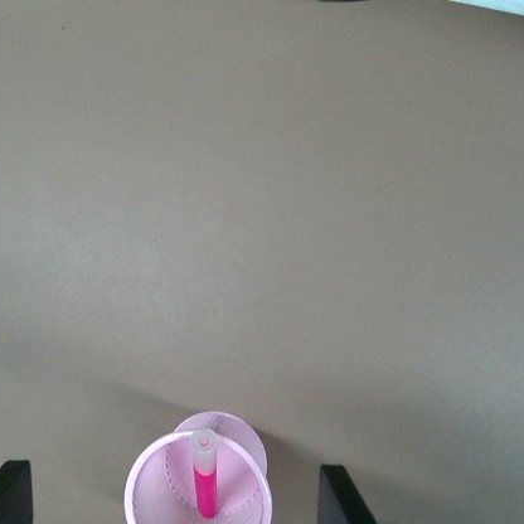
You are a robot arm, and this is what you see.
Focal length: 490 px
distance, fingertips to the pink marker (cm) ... 11.6
